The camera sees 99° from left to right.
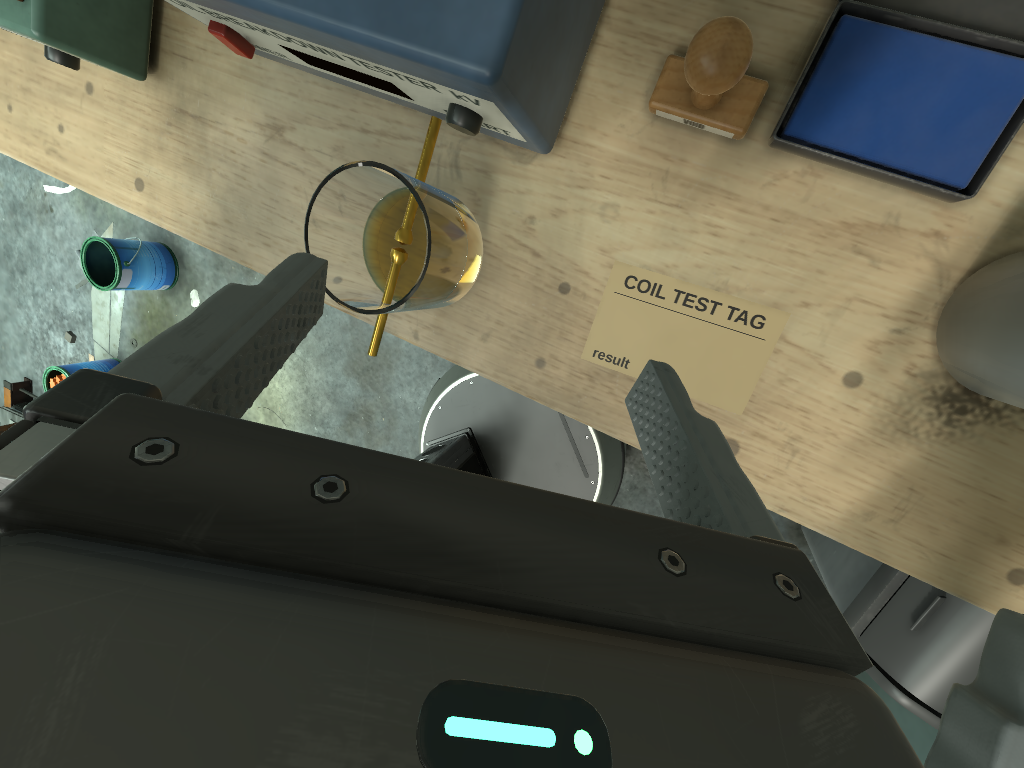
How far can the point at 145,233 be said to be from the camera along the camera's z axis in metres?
1.617

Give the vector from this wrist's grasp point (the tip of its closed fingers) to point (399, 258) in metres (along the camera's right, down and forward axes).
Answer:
(-0.071, -0.071, 0.155)

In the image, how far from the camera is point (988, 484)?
0.913 feet

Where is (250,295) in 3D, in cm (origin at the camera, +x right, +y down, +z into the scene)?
(-6.3, -2.1, 10.6)

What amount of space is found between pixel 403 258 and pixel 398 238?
0.013m

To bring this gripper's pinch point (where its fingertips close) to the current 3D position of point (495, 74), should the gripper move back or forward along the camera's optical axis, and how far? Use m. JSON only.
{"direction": "forward", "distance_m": 0.041}

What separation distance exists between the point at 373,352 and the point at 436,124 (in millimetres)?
161

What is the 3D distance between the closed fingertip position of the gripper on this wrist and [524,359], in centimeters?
19.9

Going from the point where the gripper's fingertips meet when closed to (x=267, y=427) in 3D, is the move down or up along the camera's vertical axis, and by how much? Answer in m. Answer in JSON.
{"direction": "down", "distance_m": 0.022}

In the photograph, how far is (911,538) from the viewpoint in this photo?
0.975ft

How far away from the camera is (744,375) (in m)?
0.305

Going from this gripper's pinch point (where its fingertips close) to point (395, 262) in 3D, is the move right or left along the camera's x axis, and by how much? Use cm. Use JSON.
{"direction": "left", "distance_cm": 7.5}

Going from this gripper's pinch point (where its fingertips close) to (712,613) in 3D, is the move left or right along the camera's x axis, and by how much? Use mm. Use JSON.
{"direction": "right", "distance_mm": 35}

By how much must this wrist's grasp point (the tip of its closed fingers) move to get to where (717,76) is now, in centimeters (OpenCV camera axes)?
(10.8, -13.5, 6.5)

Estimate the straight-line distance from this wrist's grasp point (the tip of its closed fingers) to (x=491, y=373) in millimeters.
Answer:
210

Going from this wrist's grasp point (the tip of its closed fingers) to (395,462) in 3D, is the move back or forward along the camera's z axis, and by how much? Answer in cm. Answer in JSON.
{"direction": "back", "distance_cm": 8.8}

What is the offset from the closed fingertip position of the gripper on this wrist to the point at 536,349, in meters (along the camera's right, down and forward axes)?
(0.026, -0.011, 0.194)

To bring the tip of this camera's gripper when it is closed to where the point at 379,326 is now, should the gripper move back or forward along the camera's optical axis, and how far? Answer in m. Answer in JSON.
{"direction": "forward", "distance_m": 0.173}

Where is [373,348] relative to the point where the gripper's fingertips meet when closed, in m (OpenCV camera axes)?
(-0.097, -0.010, 0.179)
